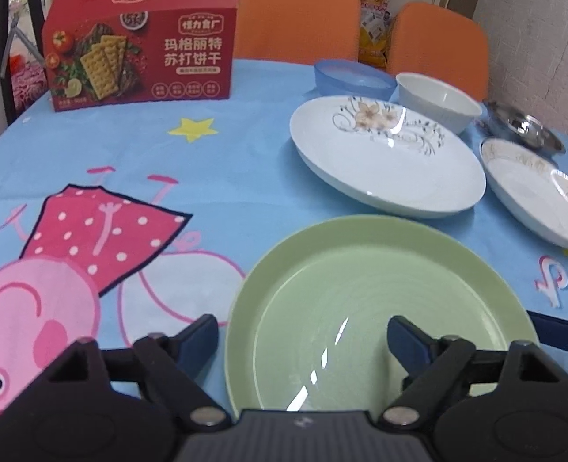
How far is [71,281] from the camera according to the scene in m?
0.167

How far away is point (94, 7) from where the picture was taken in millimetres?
250

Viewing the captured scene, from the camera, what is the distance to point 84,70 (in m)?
0.290

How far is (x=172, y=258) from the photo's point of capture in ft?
0.625

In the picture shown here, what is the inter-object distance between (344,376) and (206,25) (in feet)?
1.095

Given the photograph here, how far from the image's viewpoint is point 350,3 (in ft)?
2.382

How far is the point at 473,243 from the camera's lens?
23.1 centimetres

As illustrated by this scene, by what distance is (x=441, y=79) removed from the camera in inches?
33.65

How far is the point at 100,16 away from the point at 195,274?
11.81 inches

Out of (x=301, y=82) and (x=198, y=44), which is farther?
(x=301, y=82)

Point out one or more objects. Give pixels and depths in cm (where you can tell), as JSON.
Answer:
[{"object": "blue bowl", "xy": [354, 79]}, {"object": "red cracker box", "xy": [142, 52], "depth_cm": 29.4}, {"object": "steel bowl", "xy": [521, 127]}, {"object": "gold-rimmed plate", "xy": [539, 189], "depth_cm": 30.4}, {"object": "white flowered plate", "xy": [384, 158], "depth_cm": 29.6}, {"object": "white bowl", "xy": [437, 99]}]

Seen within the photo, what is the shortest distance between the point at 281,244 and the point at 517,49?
1.241m

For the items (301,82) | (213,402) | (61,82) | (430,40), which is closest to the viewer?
(213,402)

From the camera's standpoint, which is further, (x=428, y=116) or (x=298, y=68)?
(x=298, y=68)

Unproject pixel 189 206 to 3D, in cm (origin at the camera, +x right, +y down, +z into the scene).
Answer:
(-6.6, -1.7, 22.3)

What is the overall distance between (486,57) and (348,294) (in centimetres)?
108.5

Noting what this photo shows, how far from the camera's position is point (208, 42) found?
0.985 ft

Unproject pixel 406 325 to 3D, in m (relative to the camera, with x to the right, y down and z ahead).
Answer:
(0.049, 0.039, 0.124)
